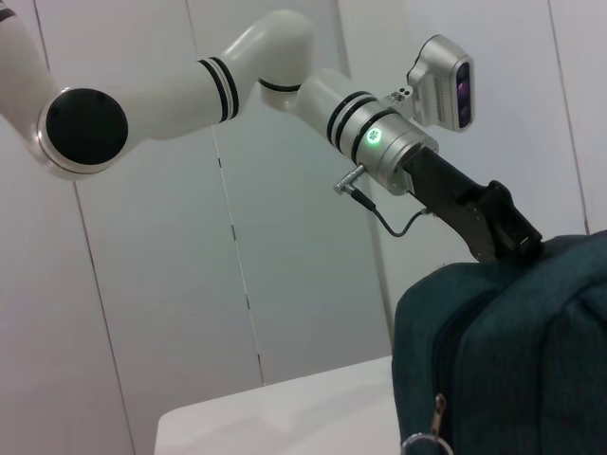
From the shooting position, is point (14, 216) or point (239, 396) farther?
point (14, 216)

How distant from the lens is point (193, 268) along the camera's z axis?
57.94 inches

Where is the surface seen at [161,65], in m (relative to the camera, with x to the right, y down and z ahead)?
(-0.363, -0.402, 1.418)

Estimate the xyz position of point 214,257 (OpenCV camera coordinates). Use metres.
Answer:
(-0.244, 0.071, 1.473)

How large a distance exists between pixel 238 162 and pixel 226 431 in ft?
2.959

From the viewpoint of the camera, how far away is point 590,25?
645 mm

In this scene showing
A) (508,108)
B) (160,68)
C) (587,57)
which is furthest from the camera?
(160,68)

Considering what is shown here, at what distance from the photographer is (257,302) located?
58.70 inches

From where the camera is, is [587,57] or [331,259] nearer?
[587,57]

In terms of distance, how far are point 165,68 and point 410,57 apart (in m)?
0.638

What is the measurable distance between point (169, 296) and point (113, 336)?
0.173 metres

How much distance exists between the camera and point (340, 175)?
1475 millimetres

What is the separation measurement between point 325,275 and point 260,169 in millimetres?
323

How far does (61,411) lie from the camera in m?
1.483

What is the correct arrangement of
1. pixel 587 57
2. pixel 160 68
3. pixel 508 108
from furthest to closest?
pixel 160 68
pixel 508 108
pixel 587 57

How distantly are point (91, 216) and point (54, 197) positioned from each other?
0.097 meters

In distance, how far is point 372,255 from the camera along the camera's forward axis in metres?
1.494

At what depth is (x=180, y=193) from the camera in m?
1.452

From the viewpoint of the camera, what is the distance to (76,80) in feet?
4.599

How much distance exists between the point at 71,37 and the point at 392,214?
87.8 centimetres

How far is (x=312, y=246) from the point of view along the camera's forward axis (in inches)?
58.52

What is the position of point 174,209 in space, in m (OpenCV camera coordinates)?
(-0.341, -0.052, 1.454)
